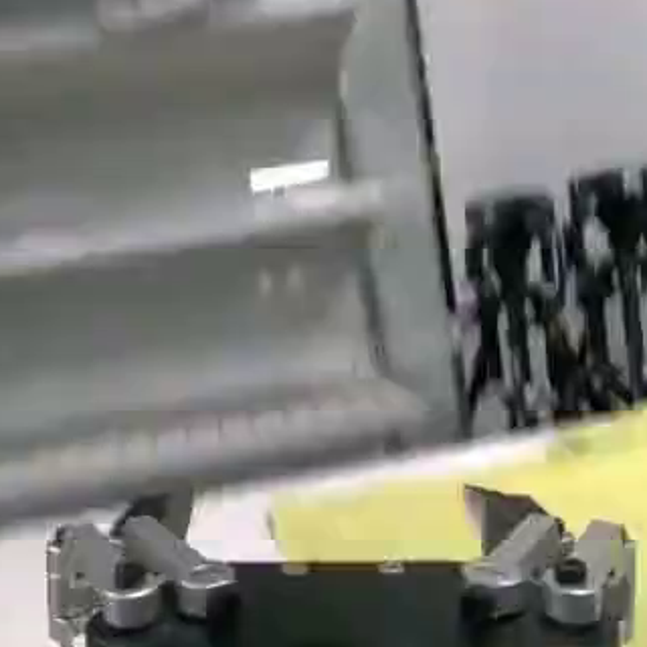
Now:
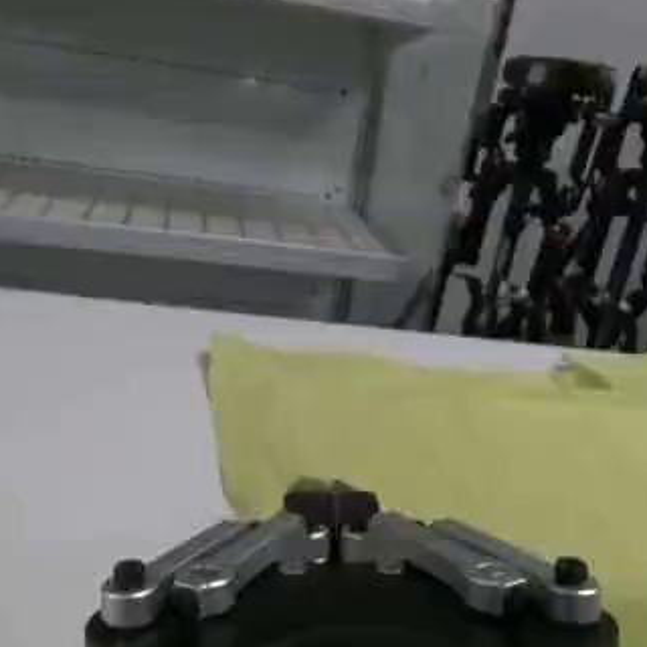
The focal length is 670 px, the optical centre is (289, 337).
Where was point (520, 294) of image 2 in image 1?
[548, 392]
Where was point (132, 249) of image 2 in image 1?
[200, 460]
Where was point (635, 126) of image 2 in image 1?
[591, 220]
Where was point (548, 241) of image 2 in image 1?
[550, 340]
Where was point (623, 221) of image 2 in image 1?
[617, 302]
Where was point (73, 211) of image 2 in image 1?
[142, 445]
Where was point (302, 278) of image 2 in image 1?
[355, 441]
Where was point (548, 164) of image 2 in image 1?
[530, 278]
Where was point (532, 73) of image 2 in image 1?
[485, 213]
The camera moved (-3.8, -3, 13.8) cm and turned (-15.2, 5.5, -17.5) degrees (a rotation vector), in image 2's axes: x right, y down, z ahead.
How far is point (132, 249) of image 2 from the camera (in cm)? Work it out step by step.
In image 1: (200, 460)
Lens distortion: small
Without the rotation = (200, 460) rotated by (15.2, -5.5, 17.5) degrees = (129, 241)
Disparity in y = 241 - 249 = -8 px, too small to triangulate
Estimated depth: about 93.2 cm
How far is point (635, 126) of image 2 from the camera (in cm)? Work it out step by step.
In image 1: (591, 220)
Lens distortion: small
Without the rotation = (591, 220) rotated by (15.2, -5.5, 17.5) degrees = (583, 128)
Disparity in x = 583 - 635 = -52 px
Pixels from centre = 583 - 289 = 294 px
Depth = (focal length * move right - pixels from centre * move ahead) / disparity = (670 * (-3.8) - 294 * 13.8) / (-52) = (-2546 - 4057.2) / (-52) = -6603.2 / (-52) = 127.0 cm
